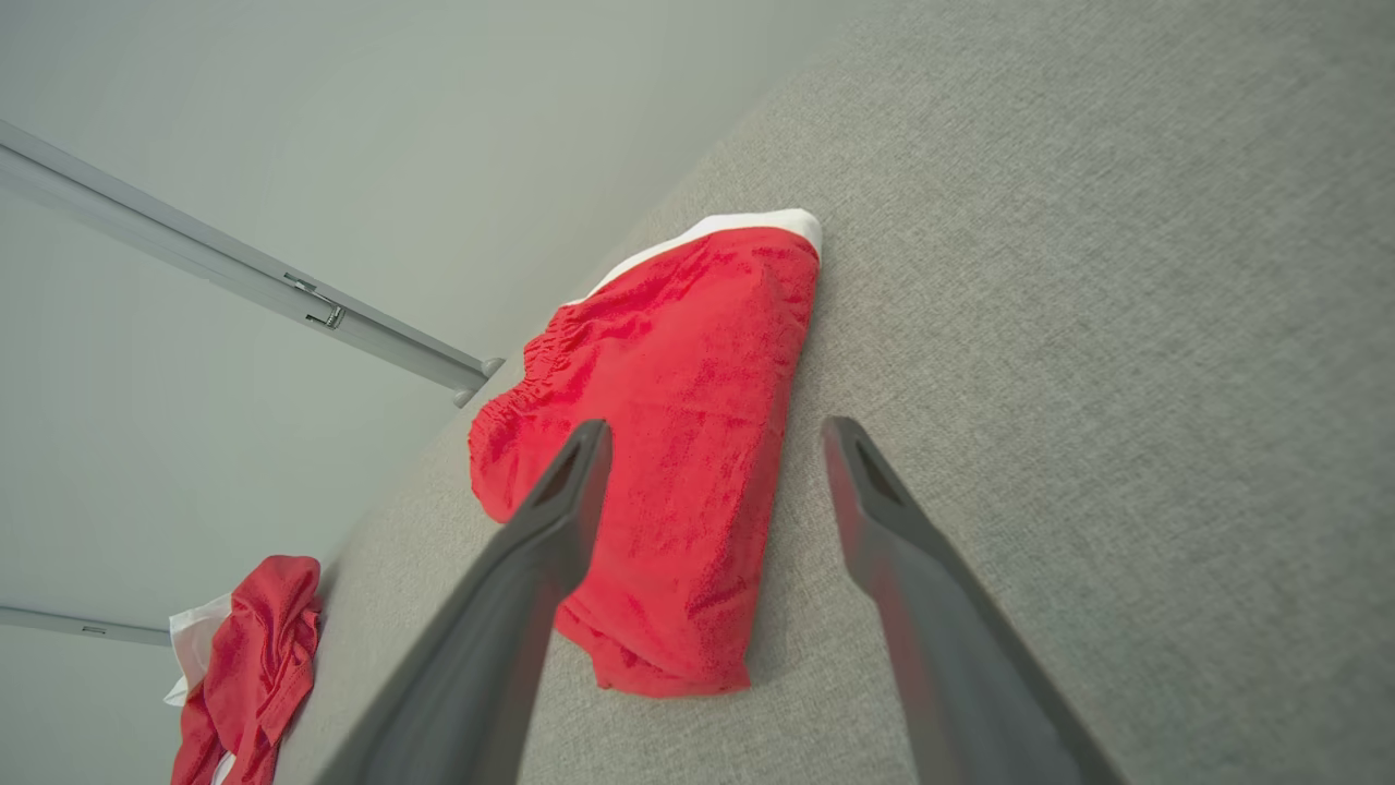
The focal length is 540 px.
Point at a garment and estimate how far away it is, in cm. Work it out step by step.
Pixel: (666, 355)
Endpoints: (592, 660), (661, 244)
Span in pixels = √((661 − 592)² + (660 − 244)²) = 422 px
Real span ≈ 15.8 cm
Depth = focal length × real span / span in pixels = 540 × 15.8 / 422 = 20.2 cm
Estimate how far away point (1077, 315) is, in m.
0.144
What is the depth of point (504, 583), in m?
0.071
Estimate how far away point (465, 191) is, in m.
0.594
